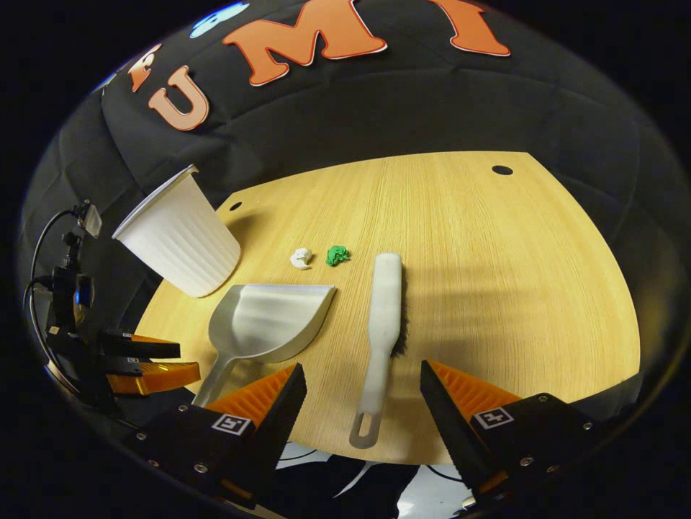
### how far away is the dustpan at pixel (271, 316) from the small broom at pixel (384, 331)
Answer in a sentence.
My estimate is 208 mm.

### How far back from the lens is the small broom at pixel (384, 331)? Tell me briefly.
Maybe 218 mm.

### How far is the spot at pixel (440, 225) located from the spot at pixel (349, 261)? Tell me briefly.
Around 170 mm, point to point.

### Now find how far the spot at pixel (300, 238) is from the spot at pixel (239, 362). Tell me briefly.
About 301 mm apart.

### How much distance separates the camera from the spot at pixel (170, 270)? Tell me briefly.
About 376 mm from the camera.

